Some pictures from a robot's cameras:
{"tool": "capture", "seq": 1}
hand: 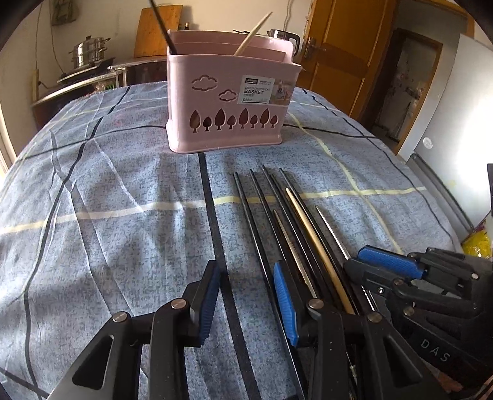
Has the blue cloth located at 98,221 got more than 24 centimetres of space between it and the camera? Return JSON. {"value": false}
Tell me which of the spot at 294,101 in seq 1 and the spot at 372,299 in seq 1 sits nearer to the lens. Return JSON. {"value": "spot at 372,299 in seq 1"}
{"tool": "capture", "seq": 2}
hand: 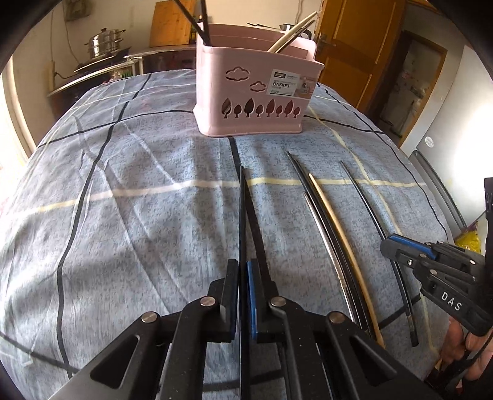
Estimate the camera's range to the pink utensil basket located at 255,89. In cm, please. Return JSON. {"value_cm": 17.7}
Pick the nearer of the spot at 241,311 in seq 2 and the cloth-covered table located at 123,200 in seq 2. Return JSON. {"value": "spot at 241,311 in seq 2"}
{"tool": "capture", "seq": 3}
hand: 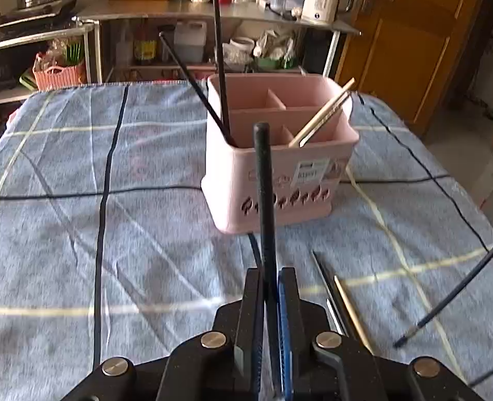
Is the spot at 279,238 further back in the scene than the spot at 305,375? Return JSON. {"value": true}
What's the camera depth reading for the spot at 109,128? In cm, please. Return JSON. {"value_cm": 45.8}
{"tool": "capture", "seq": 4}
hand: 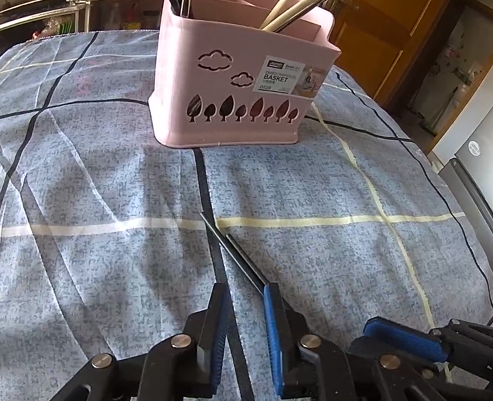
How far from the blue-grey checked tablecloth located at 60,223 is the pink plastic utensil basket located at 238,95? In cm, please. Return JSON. {"value_cm": 16.4}
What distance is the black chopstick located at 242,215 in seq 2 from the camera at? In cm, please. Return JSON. {"value_cm": 15.1}
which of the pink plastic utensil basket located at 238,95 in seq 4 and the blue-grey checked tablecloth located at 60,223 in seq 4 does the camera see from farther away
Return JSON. {"value": "pink plastic utensil basket"}
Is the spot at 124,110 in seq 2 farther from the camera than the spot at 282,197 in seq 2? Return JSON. {"value": true}
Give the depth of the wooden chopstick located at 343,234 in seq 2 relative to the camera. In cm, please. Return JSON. {"value_cm": 15.3}
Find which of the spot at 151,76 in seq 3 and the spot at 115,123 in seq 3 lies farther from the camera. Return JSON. {"value": "spot at 151,76 in seq 3"}
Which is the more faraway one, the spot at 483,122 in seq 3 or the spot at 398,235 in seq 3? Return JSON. {"value": "spot at 483,122 in seq 3"}
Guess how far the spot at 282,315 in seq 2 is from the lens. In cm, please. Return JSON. {"value_cm": 7.2}
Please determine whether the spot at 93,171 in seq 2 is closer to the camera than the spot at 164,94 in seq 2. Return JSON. {"value": true}
